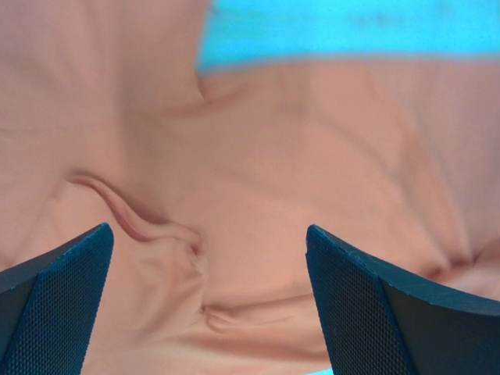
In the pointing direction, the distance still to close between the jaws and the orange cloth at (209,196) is 4.1 in.
